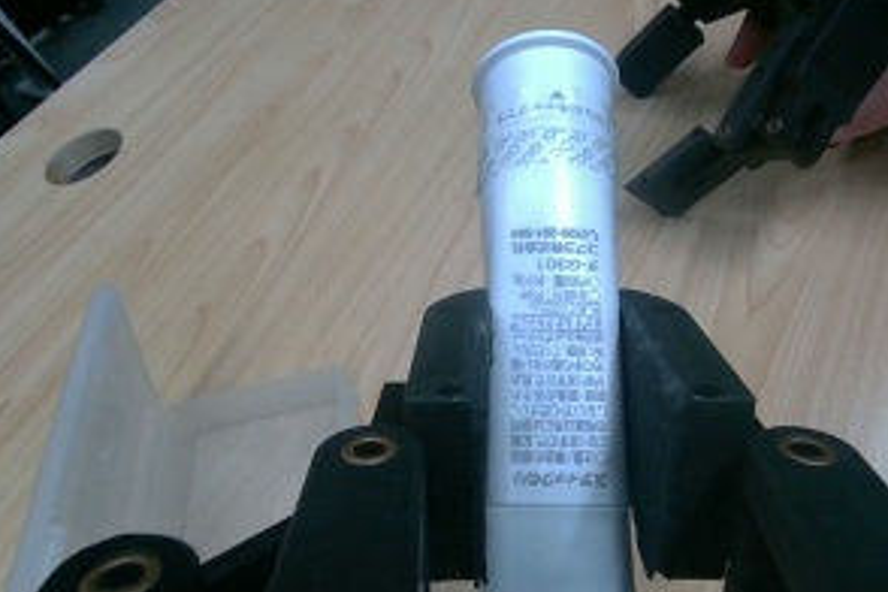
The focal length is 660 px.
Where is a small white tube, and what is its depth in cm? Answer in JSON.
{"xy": [557, 542], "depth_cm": 8.9}
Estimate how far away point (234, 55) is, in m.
0.418
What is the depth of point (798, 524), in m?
0.061
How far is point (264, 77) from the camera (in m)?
0.396
